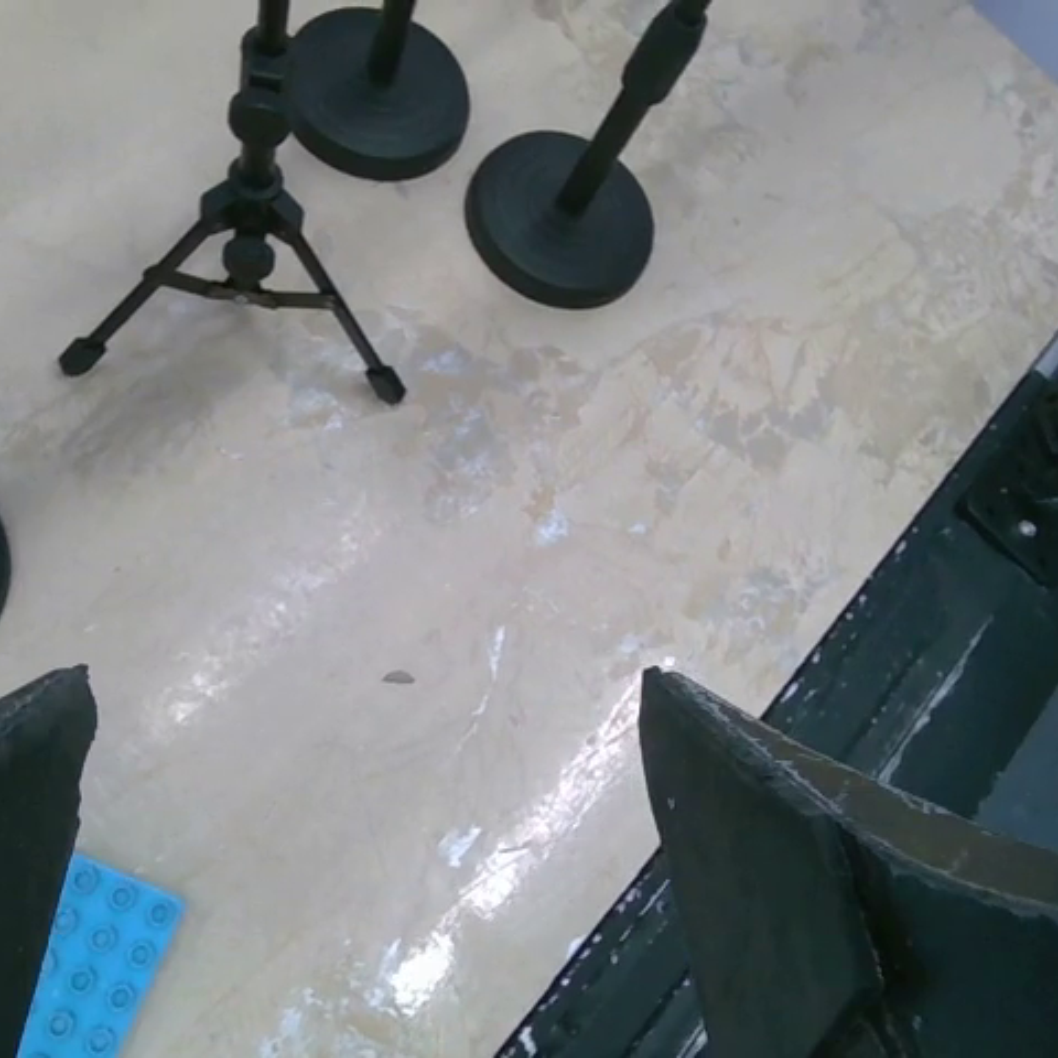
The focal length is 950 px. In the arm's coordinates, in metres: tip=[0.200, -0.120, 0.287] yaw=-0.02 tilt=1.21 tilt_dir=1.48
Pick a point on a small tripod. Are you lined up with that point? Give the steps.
Small tripod: at (247, 208)
Where the gripper would land if it went straight down: (255, 816)
Gap right in the picture ≈ -0.025 m
Gap up in the picture ≈ 0.232 m
Picture right, in the arm's axes = (cos(yaw), sin(yaw)) = (cos(-0.02), sin(-0.02)) = (1.000, -0.020)
Picture up, in the arm's axes = (-sin(yaw), cos(yaw)) = (0.020, 1.000)
Move = gap right × picture right + gap up × picture up = -0.025 × (1.000, -0.020) + 0.232 × (0.020, 1.000) = (-0.020, 0.233) m
New position = tip + move = (0.200, -0.120) + (-0.020, 0.233) = (0.180, 0.113) m
Distance to move = √((-0.020)² + 0.233²) = 0.234 m
Lined up (within 0.02 m)? 0.234 ≥ 0.02, so no
